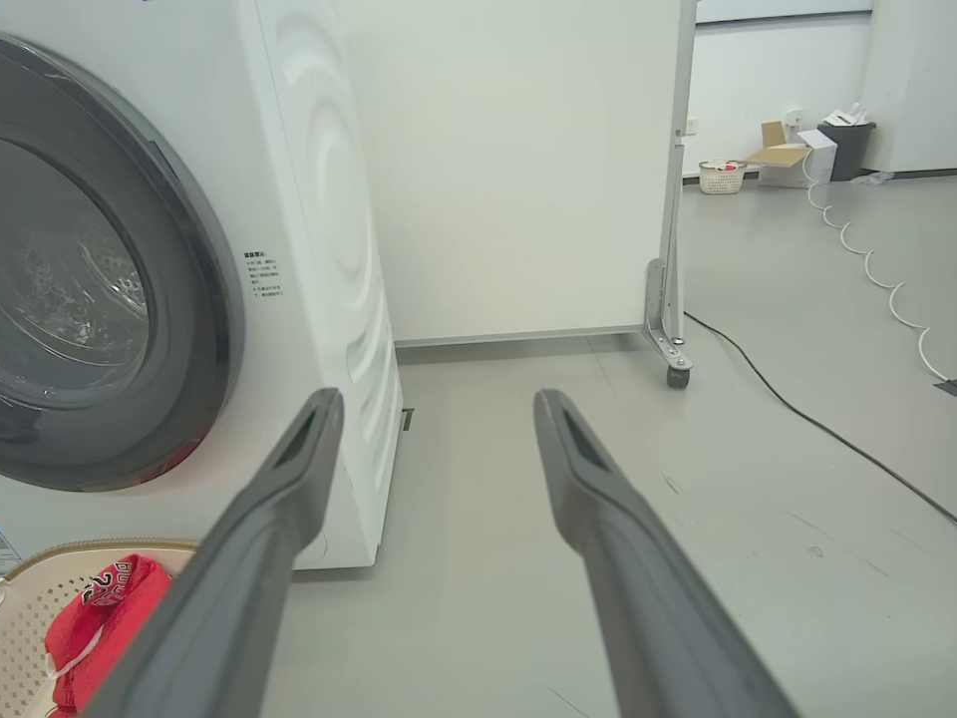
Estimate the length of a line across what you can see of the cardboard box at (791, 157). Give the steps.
Real span ≈ 36.7 cm
Edge pixels: (759, 151), (832, 166)
Span in pixels = sqrt((832 - 759)^2 + (166 - 151)^2) = 75 px
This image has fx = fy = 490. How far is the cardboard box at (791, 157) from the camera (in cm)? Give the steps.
Depth = focal length * real span / span in pixels = 490 * 36.7 / 75 = 239.8 cm
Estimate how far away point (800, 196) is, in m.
2.308
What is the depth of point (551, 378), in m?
1.083
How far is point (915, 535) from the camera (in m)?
0.612
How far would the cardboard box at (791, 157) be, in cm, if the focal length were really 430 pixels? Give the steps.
Depth = focal length * real span / span in pixels = 430 * 36.7 / 75 = 210.4 cm
